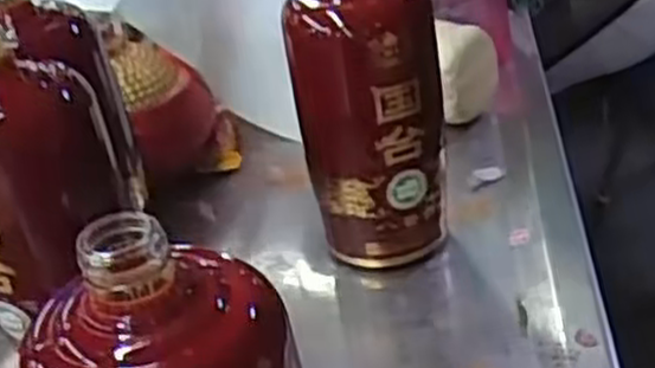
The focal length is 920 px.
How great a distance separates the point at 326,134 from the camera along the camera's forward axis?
0.571 meters

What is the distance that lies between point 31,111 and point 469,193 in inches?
11.75

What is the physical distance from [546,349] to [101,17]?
0.373 m

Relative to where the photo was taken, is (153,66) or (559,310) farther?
(153,66)

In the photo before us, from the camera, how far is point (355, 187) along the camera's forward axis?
0.517 metres

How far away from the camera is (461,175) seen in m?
0.643

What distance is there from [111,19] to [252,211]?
0.161 meters

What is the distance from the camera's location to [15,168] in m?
0.438

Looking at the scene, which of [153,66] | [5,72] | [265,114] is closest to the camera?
[5,72]

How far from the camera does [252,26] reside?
771 millimetres

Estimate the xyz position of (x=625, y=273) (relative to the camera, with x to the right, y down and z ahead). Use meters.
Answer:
(0.561, 0.169, 1.686)

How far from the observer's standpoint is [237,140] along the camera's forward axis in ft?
2.314

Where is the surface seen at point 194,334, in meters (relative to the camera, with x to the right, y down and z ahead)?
(-0.039, 0.044, 0.272)

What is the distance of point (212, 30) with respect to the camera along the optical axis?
2.566 feet

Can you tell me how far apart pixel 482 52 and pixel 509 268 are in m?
0.209

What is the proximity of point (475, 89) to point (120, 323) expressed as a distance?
479 mm

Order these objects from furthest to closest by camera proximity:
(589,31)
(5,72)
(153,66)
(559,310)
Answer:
(589,31) → (153,66) → (559,310) → (5,72)

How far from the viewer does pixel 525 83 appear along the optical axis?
76.4 centimetres

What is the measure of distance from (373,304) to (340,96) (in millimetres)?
129

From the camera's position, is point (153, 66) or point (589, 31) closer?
point (153, 66)

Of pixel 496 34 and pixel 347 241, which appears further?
pixel 496 34

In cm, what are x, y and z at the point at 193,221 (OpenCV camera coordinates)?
(-9.3, 2.7, 65.2)

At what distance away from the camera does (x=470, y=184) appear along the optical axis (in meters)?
0.633
